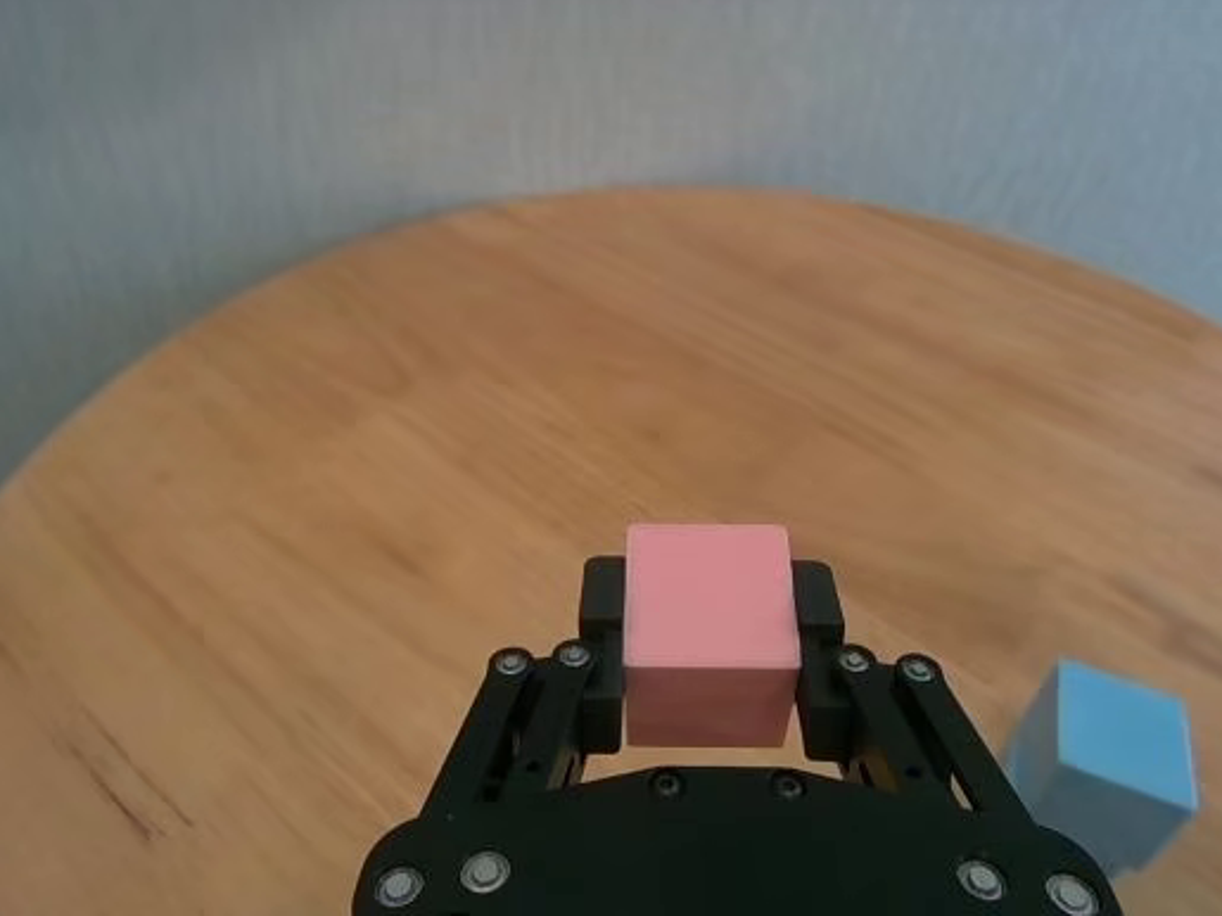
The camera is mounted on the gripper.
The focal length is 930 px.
Q: Depth reading at the light blue block located at (x=1099, y=751)?
A. 21 cm
B. 34 cm
A: A
Q: How far back from the lens is the pink block located at (x=710, y=608)?
A. 35 cm
B. 16 cm
A: B
Q: How wide is the pink block located at (x=710, y=608) from the gripper's point of view?
A. 3 cm
B. 6 cm
C. 1 cm
A: A
